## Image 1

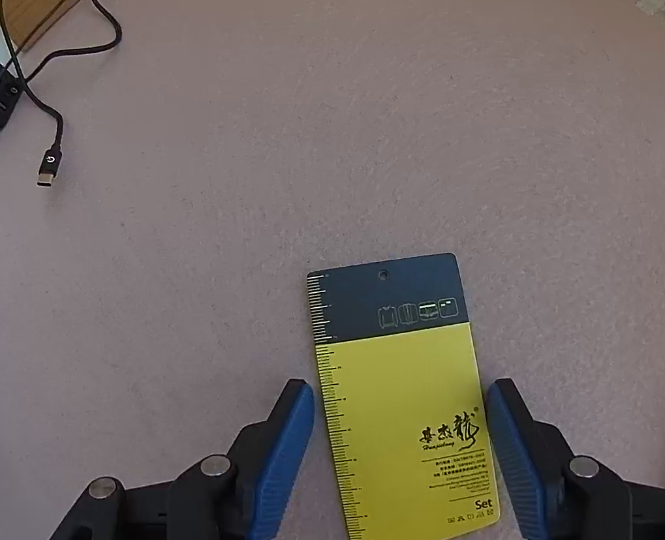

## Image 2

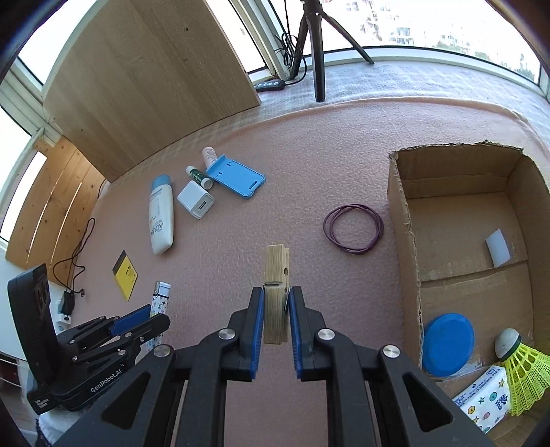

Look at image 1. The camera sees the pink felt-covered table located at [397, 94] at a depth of 0.15 m.
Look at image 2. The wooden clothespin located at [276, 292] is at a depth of 0.12 m.
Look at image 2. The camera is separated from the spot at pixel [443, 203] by 0.15 m.
